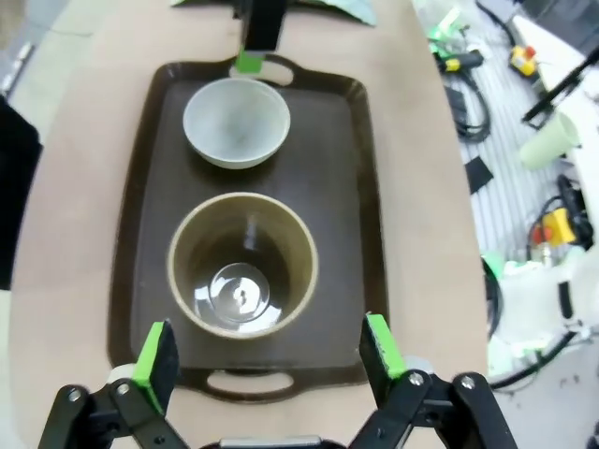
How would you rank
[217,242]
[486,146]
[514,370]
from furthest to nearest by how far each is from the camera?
[486,146]
[514,370]
[217,242]

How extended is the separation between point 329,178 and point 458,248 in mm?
193

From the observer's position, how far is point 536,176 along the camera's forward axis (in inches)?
26.86

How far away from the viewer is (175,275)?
7.33 inches

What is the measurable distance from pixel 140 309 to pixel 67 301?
0.290 feet

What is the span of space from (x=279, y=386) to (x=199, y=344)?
0.091 meters

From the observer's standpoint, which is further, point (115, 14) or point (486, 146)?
point (486, 146)

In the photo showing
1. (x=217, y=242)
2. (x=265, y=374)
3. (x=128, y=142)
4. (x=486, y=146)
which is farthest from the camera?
(x=486, y=146)

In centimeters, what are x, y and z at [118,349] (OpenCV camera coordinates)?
(-17.5, 11.8, 29.7)

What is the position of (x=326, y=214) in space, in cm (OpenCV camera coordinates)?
(3.9, -2.0, 38.8)

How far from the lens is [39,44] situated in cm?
137.1

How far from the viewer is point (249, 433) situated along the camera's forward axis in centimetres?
29.9

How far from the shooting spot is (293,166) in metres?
0.399

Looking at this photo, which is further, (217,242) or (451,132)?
(451,132)

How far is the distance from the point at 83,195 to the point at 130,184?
0.221 ft

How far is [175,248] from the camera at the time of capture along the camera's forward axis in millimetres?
187

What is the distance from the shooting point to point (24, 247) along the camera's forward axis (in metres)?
0.314

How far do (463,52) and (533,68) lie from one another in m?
0.311

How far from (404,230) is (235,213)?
0.251 metres

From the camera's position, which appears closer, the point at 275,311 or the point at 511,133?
the point at 275,311

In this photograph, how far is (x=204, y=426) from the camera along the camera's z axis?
29.5 cm

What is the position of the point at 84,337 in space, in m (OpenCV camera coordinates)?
(-0.219, 0.111, 0.300)

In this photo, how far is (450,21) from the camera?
2.387 ft
